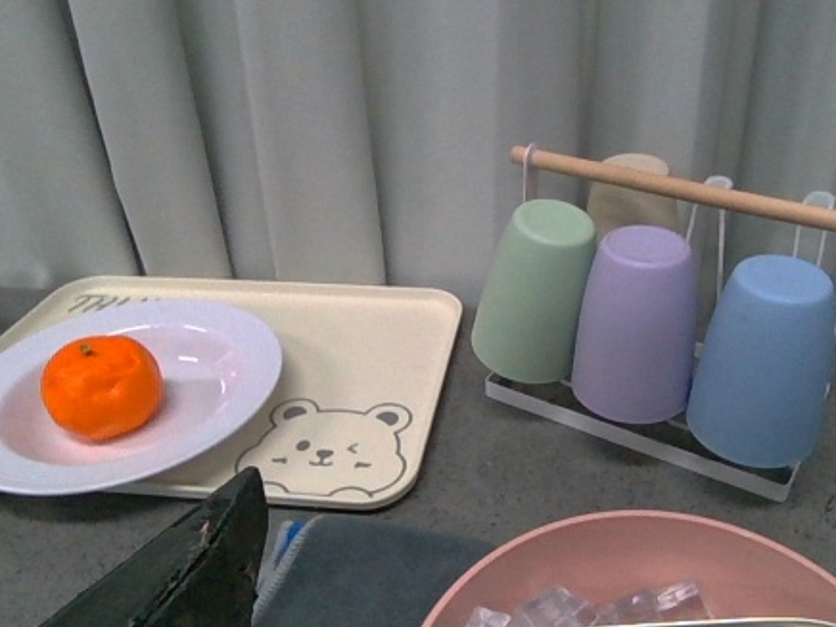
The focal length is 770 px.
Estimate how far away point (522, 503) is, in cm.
49.0
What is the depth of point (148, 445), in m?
0.52
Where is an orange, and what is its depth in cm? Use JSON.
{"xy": [102, 382], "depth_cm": 50.5}
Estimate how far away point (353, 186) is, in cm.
64.6
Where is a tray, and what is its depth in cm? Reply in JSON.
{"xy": [367, 349], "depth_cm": 63.3}
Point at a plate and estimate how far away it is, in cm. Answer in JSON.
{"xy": [217, 353], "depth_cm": 60.2}
